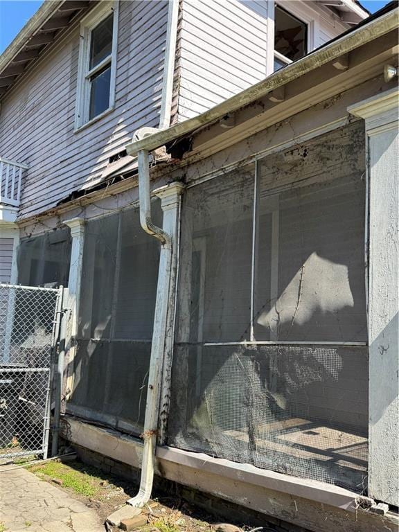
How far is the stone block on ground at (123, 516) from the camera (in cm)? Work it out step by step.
Endpoints: (109, 524), (137, 507)
Physical span ≈ 26.9 cm
Span in the image = sqrt((137 - 109)^2 + (524 - 507)^2) = 33 px
Focal length ≈ 470 px
Distance from the camera = focal length * physical span / span in the image = 470 * 26.9 / 33 = 383.1 cm
